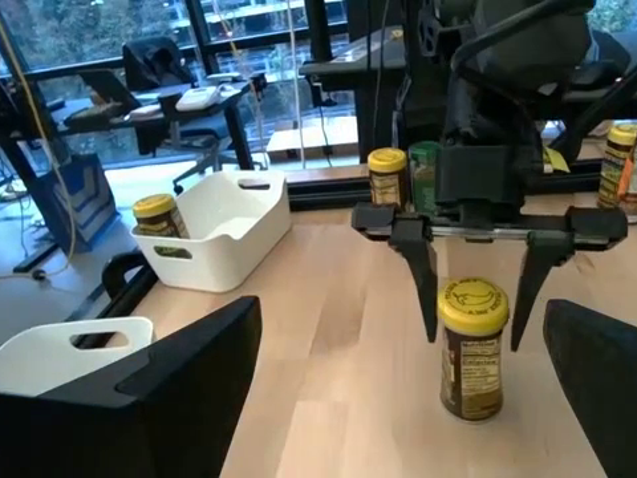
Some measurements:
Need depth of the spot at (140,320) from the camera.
About 1.3 ft.
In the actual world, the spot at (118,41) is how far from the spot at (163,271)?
About 11.2 ft.
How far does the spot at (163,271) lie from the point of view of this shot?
About 1.8 ft.
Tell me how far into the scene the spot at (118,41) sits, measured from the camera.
About 10.9 ft.
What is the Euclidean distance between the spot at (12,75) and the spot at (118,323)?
About 7.0 ft.
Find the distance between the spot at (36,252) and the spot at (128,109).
About 4.1 ft.
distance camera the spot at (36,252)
About 8.9 ft.
